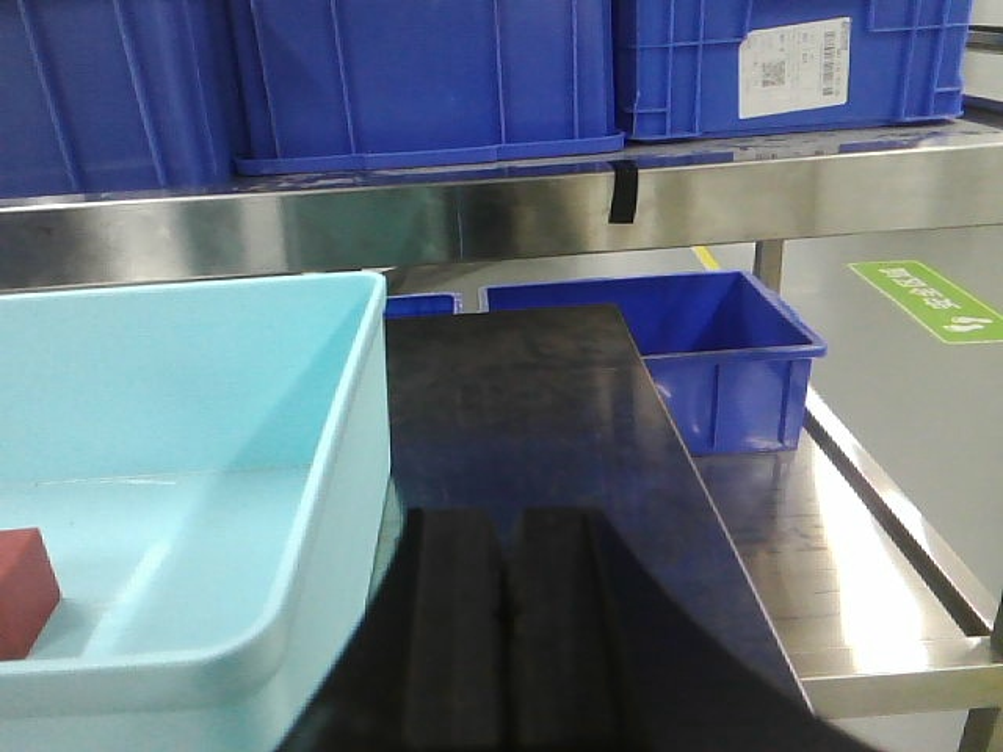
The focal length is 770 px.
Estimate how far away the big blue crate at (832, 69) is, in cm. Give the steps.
Real size ~ 30.8 cm
Edge pixels: (616, 69), (959, 69)
Size in the image = 959 - 616 = 343 px
Distance from the camera = focal length * real size / size in the image = 770 * 30.8 / 343 = 69.1 cm
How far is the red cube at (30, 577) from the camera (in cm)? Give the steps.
Real size ~ 4.6 cm
Edge pixels: (30, 528), (30, 649)
Size in the image = 649 - 528 = 121 px
Distance from the camera = focal length * real size / size in the image = 770 * 4.6 / 121 = 29.3 cm
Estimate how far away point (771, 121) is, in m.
0.718
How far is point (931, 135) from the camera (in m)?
0.647
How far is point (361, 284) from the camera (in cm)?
36.6
